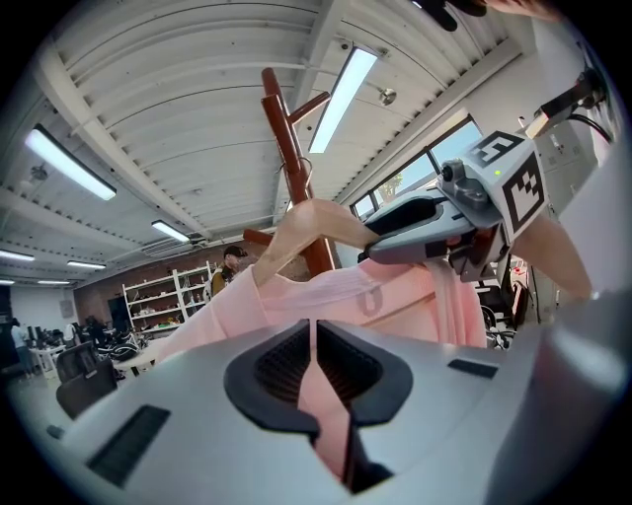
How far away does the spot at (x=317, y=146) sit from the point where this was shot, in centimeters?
Roughly 159.3 cm.
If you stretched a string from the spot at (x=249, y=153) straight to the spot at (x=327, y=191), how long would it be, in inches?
97.8 in
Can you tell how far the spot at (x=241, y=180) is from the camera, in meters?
Roughly 2.281 m.
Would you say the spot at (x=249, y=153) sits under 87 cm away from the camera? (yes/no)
No
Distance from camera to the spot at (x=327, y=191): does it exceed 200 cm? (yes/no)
Yes
